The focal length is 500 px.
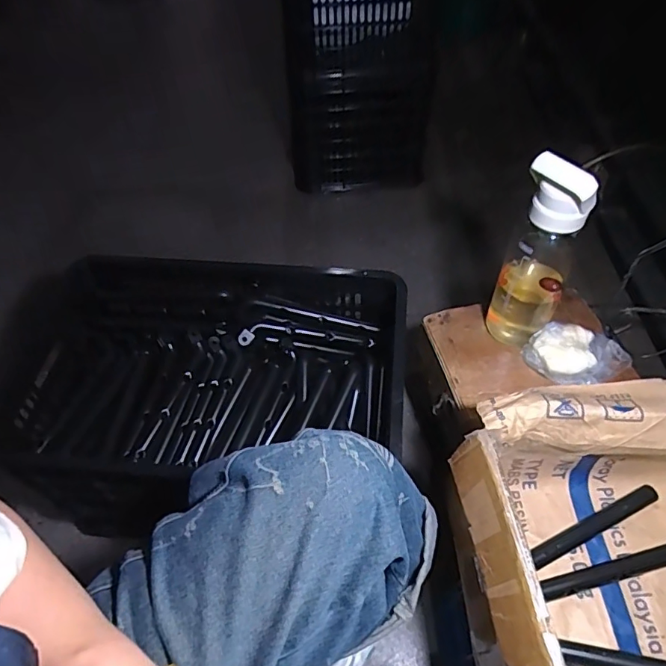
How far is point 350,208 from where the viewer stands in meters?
1.424

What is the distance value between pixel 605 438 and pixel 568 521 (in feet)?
0.403

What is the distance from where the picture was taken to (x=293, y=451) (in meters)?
0.441

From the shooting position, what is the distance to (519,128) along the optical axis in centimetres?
131.3

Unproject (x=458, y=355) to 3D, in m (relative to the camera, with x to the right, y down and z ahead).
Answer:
(0.186, 0.034, 0.745)

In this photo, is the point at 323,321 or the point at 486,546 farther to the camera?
the point at 323,321

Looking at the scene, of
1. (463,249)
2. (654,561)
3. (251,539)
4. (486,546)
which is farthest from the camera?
(463,249)

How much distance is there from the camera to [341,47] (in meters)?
1.100

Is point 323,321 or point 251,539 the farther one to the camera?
point 323,321

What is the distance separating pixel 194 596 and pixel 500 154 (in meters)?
1.287

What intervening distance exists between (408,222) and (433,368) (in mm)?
736

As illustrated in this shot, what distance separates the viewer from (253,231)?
56.93 inches

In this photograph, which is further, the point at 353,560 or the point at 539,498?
the point at 539,498

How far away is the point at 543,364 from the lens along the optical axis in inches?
27.71

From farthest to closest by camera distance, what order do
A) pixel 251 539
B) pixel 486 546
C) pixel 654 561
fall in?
pixel 654 561 → pixel 486 546 → pixel 251 539

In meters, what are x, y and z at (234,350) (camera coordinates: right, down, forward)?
(-0.150, 0.028, 0.763)

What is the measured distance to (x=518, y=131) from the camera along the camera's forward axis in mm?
1312

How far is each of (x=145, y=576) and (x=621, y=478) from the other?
1.835ft

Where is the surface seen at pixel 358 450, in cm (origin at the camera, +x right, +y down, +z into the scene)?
(2.3, 10.6, 44.7)

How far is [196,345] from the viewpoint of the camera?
2.523 ft

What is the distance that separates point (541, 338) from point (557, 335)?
0.071ft

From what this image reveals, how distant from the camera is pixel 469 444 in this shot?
1.758ft

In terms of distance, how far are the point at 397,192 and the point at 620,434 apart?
98.8cm
